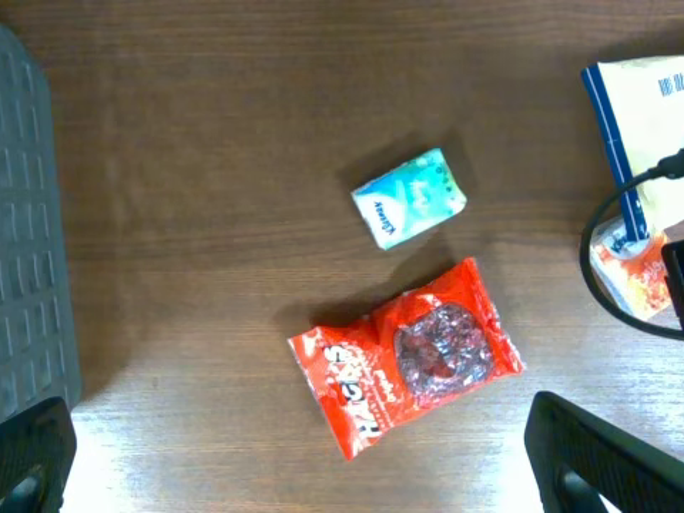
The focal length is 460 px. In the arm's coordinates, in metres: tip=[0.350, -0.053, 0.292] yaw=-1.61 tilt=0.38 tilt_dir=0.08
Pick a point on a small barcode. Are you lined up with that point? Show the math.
Small barcode: pixel (674, 83)
Going straight down, the gripper lands at: (319, 268)
Error right in the picture ≈ 0.262 m
Error up in the picture ≈ 0.146 m
Picture right, in the arm's axes = (cos(yaw), sin(yaw)) = (cos(-1.61), sin(-1.61)) = (-0.039, -0.999)
Picture up, in the arm's axes = (-sin(yaw), cos(yaw)) = (0.999, -0.039)
Move = error right * picture right + error up * picture up = 0.262 * (-0.039, -0.999) + 0.146 * (0.999, -0.039) = (0.136, -0.267) m
Goal = tip + move = (0.350, -0.053) + (0.136, -0.267) = (0.486, -0.320) m
Distance to move = sqrt(0.136^2 + (-0.267)^2) = 0.300 m
Lined up (within 0.02 m)? 0.300 >= 0.02, so no
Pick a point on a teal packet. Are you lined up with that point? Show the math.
Teal packet: pixel (408, 200)
Going straight down, the gripper lands at: (319, 268)
Error right in the picture ≈ 0.068 m
Error up in the picture ≈ 0.058 m
Picture right, in the arm's axes = (cos(yaw), sin(yaw)) = (cos(-1.61), sin(-1.61)) = (-0.039, -0.999)
Picture up, in the arm's axes = (-sin(yaw), cos(yaw)) = (0.999, -0.039)
Move = error right * picture right + error up * picture up = 0.068 * (-0.039, -0.999) + 0.058 * (0.999, -0.039) = (0.055, -0.070) m
Goal = tip + move = (0.350, -0.053) + (0.055, -0.070) = (0.405, -0.123) m
Distance to move = sqrt(0.055^2 + (-0.070)^2) = 0.089 m
Lined up (within 0.02 m)? 0.089 >= 0.02, so no
